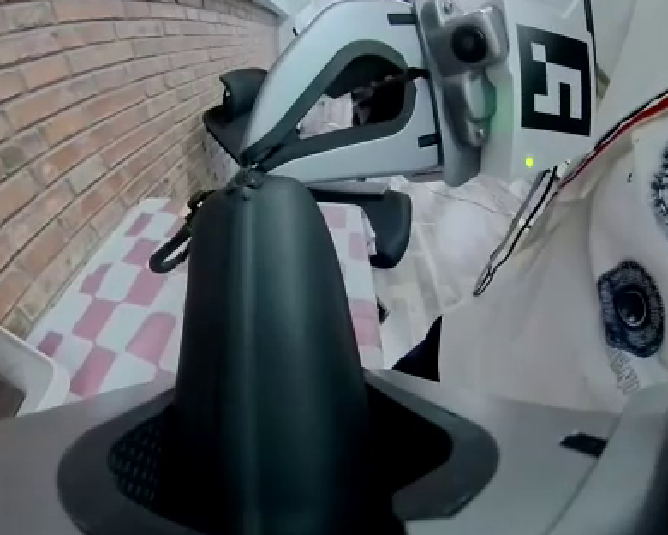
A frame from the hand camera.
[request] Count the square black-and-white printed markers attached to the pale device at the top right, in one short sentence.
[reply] There is one square black-and-white marker.
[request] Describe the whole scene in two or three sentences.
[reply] A dark, rounded gripper part fills the middle of the view, with a pale device carrying a camera-like lens and a printed marker above it. Behind them are a brick wall, a checked surface and dark seating. On the right is a person in a light top with dark round designs.
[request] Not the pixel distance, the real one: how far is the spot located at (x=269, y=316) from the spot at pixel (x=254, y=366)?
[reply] About 0.016 m.
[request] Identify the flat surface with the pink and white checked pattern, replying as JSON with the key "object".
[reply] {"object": "table"}
